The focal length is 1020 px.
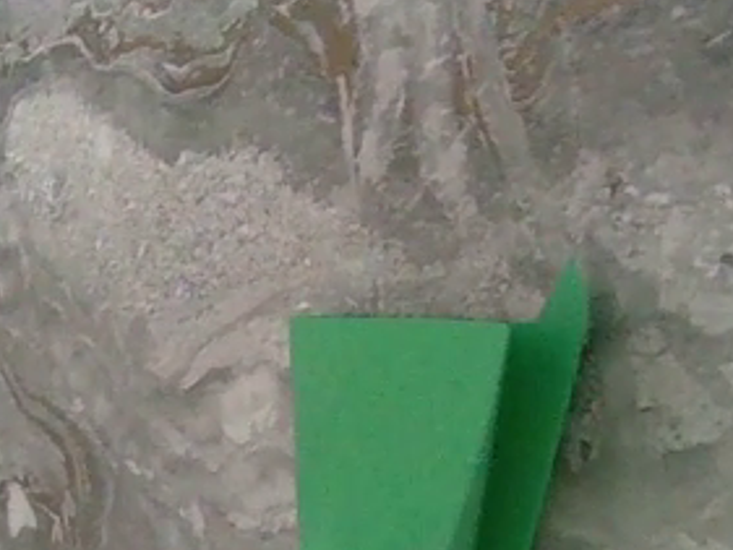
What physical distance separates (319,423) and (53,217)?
5.63 inches

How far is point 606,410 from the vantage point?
0.540 ft

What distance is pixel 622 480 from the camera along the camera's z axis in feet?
0.533

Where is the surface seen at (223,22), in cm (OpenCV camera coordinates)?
(-3.4, -5.9, 24.1)

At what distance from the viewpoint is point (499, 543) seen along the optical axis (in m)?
0.175

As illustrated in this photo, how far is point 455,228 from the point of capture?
188mm

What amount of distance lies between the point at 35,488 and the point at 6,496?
2.4 cm

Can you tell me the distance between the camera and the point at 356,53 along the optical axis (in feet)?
0.682

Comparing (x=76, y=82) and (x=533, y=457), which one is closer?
(x=533, y=457)

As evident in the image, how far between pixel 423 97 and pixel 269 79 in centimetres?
4.8

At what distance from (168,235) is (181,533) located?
76mm

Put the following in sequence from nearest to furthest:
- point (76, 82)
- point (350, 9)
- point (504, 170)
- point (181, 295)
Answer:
point (504, 170) → point (350, 9) → point (181, 295) → point (76, 82)

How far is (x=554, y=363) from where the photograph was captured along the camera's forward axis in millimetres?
170

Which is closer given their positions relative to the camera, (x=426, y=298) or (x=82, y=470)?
(x=426, y=298)

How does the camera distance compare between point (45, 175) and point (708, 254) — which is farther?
point (45, 175)

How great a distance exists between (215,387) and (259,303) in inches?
1.07

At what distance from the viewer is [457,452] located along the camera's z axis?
0.171 meters

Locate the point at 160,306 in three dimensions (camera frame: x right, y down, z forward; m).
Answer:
(-0.053, 0.008, 0.262)

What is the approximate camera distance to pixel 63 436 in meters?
0.302

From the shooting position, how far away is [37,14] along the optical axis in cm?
31.1

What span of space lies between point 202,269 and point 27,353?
102 millimetres

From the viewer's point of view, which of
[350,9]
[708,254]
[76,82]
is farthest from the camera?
[76,82]

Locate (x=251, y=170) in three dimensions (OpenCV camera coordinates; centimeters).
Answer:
(-2.6, -2.3, 23.3)
